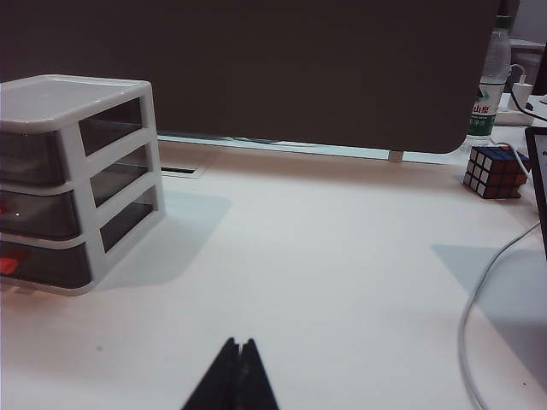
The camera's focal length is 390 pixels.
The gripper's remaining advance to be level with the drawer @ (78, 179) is 21.6 cm.
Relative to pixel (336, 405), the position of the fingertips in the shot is higher.
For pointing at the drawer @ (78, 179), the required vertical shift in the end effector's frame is down.
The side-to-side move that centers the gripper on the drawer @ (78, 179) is 15.9 cm to the left.
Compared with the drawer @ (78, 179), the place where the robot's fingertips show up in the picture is lower.
